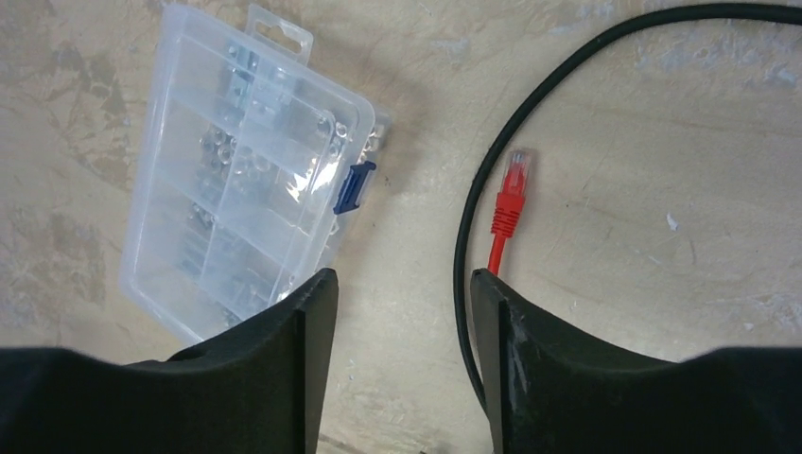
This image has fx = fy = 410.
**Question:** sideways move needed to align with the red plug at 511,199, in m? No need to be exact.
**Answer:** 0.05 right

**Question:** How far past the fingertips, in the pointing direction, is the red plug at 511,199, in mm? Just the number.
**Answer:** 72

